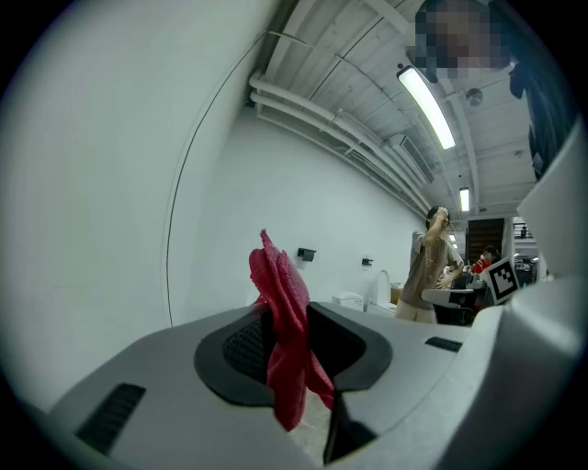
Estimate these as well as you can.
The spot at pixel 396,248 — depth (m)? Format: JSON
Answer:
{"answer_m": 2.41}
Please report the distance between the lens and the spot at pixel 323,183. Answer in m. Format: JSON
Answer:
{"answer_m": 1.71}
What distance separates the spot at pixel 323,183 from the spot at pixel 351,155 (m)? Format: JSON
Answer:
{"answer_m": 0.75}
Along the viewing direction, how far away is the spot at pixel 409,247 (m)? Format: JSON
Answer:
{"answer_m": 2.71}
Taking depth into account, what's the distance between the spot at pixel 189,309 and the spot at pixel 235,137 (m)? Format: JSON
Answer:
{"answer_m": 1.81}
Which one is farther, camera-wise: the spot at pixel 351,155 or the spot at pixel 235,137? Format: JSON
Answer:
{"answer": "spot at pixel 351,155"}
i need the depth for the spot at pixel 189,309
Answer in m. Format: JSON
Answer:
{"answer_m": 1.02}
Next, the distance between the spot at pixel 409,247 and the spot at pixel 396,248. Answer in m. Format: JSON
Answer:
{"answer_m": 0.72}
